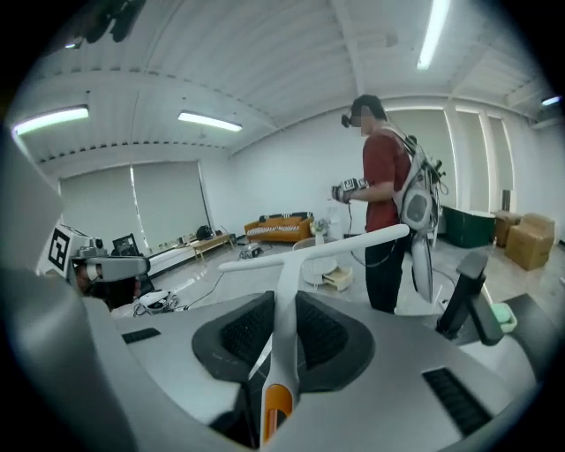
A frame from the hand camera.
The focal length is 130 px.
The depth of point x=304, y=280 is 1629 mm.
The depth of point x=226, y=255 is 3032 mm.
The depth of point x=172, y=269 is 2508 mm.
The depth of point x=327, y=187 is 2768 mm.
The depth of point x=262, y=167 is 3463 mm.
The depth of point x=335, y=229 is 2614 mm.
